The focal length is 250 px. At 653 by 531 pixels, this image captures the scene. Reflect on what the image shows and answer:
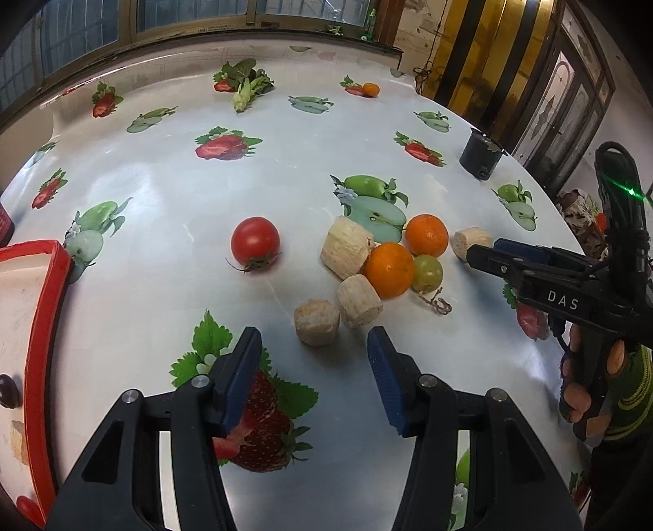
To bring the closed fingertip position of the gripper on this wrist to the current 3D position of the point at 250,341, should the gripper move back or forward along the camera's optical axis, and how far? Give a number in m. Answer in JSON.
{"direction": "back", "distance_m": 0.028}

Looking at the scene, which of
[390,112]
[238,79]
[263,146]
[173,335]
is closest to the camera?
[173,335]

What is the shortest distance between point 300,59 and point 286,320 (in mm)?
519

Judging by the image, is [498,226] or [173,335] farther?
[498,226]

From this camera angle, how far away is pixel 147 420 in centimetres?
5.7

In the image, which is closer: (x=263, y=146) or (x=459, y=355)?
(x=459, y=355)

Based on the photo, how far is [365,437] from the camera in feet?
0.369

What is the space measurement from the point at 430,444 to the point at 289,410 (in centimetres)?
8.8

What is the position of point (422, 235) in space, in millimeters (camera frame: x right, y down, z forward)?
(80, -24, 173)

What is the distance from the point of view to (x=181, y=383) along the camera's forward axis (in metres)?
0.114

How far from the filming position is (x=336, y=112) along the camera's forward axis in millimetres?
343

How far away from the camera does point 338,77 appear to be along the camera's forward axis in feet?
1.446

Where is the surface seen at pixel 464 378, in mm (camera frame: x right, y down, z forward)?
(103, 75, 138)

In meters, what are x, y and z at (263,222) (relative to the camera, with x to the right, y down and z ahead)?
(-0.031, -0.028, 0.151)

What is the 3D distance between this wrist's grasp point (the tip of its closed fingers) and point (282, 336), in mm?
21

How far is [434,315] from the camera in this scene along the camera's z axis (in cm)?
16.3

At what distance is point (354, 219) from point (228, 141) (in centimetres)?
17.4

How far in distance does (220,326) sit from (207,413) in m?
0.078

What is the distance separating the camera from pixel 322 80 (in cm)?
43.2

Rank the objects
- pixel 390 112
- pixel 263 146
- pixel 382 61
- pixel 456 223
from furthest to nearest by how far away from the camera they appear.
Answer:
pixel 382 61 → pixel 390 112 → pixel 263 146 → pixel 456 223

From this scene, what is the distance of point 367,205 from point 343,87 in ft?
1.304

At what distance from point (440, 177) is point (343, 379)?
272 millimetres

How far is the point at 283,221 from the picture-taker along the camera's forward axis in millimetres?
189

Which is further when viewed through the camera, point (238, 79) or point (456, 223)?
point (238, 79)

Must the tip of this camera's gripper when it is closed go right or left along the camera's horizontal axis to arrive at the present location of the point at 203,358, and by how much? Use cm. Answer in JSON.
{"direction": "left", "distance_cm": 6.1}

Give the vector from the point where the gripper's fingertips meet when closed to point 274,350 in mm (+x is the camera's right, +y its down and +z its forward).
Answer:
(-22, 12, 4)

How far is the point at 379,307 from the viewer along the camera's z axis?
138 millimetres
